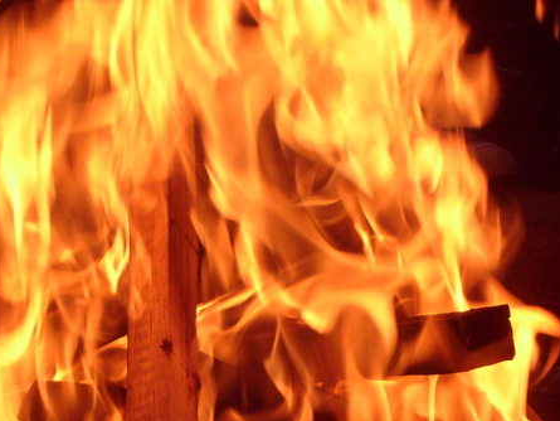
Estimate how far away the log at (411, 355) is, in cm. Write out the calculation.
Edge pixels: (240, 353), (513, 333)
True size ≈ 29.5 cm
Size in the image = √((513 − 240)² + (353 − 333)²) = 274 px
Focal length ≈ 2360 px
Depth = focal length × true size / size in the image = 2360 × 29.5 / 274 = 254.1 cm
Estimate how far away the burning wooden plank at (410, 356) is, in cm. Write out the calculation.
Edge pixels: (241, 356), (513, 337)
True size ≈ 29.5 cm
Size in the image = √((513 − 241)² + (356 − 337)²) = 273 px
Depth = focal length × true size / size in the image = 2360 × 29.5 / 273 = 255.0 cm
